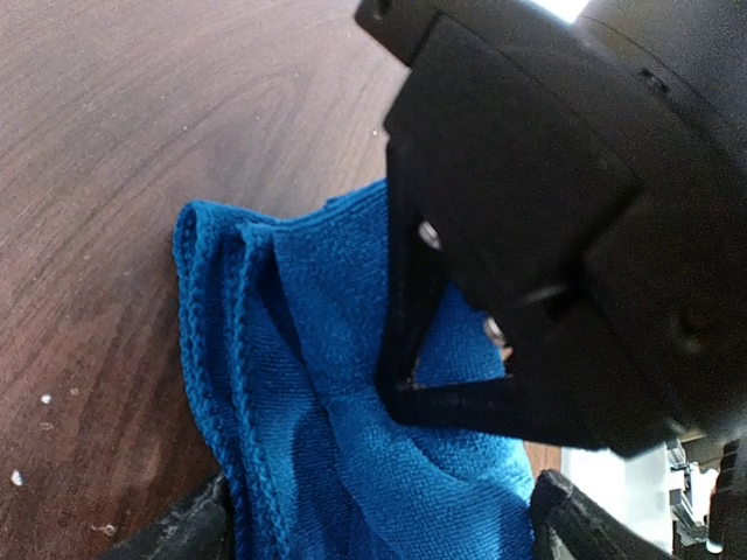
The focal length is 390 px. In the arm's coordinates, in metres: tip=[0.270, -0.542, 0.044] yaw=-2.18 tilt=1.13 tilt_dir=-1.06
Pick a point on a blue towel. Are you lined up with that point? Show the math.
Blue towel: at (284, 308)
Where the gripper would land if lowered vertically: (387, 495)
Offset right in the picture: about -0.031 m
Offset up in the picture: about 0.046 m
Picture right, in the arm's axes = (cos(yaw), sin(yaw)) = (cos(-2.18), sin(-2.18)) = (-0.572, -0.820)
Picture up, in the arm's axes = (-sin(yaw), cos(yaw)) = (0.820, -0.572)
Move = offset right * picture right + offset up * picture up = -0.031 * (-0.572, -0.820) + 0.046 * (0.820, -0.572) = (0.055, -0.001) m
Goal = tip + move = (0.270, -0.542) + (0.055, -0.001) = (0.325, -0.543) m
Distance to move = sqrt(0.055^2 + (-0.001)^2) = 0.055 m
Lined up (within 0.02 m)? 0.055 >= 0.02, so no
